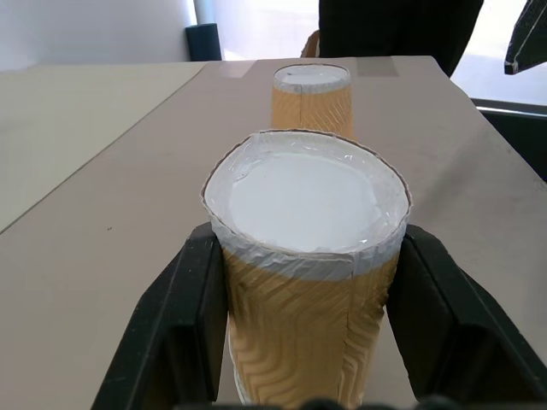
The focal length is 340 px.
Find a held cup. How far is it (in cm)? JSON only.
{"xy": [306, 257], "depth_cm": 6.3}
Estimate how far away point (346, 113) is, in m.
0.23
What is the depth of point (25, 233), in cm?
23.9
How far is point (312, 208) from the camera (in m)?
0.08
